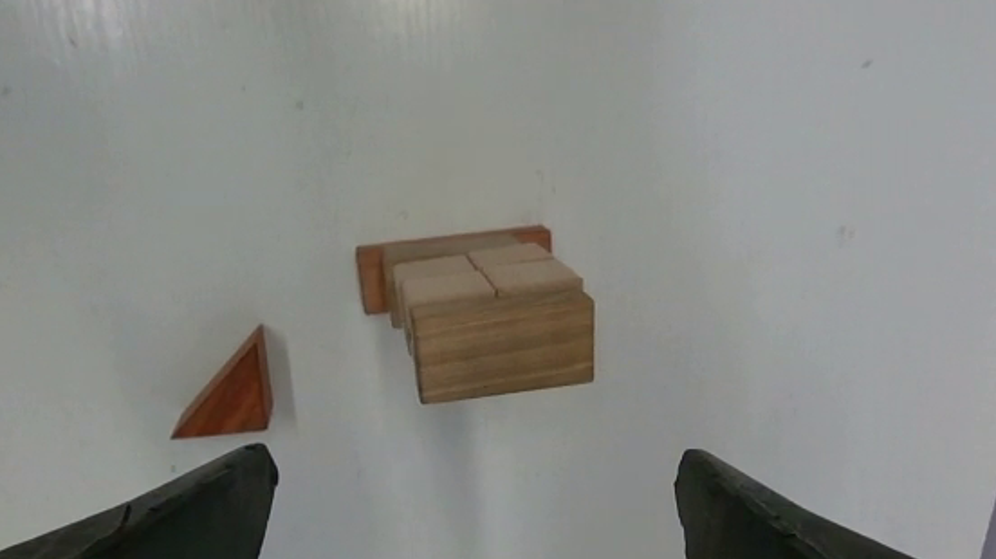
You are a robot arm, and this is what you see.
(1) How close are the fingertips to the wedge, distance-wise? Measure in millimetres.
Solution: Around 196 mm
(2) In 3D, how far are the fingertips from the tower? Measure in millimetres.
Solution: Around 86 mm
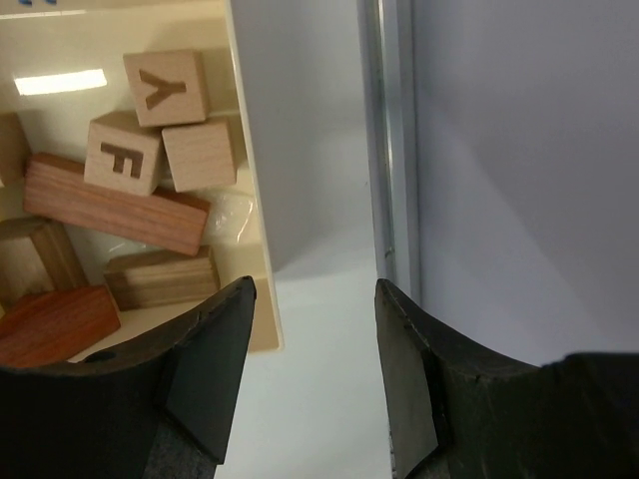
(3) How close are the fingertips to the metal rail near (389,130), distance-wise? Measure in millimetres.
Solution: Around 130 mm
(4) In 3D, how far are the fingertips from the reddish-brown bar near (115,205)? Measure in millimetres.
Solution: Around 123 mm
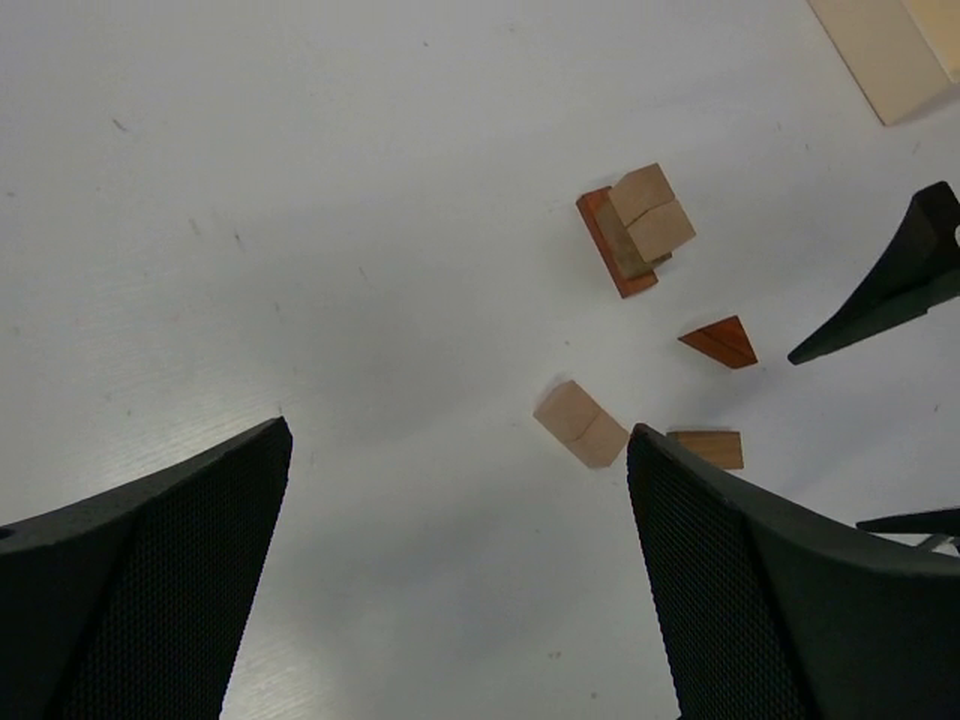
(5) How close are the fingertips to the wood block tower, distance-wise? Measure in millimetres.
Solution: Around 324 mm
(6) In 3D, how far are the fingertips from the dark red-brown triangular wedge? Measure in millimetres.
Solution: Around 370 mm
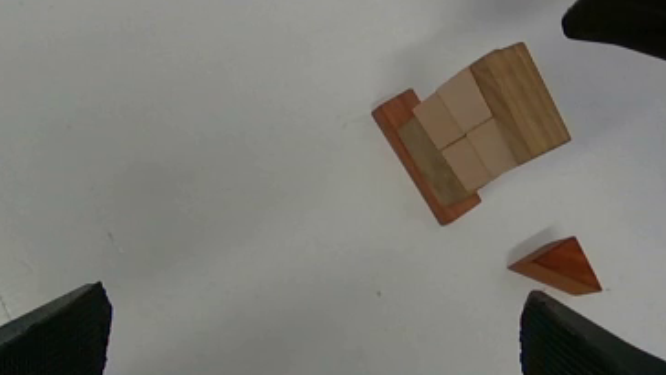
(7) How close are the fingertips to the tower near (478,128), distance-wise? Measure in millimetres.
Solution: Around 269 mm
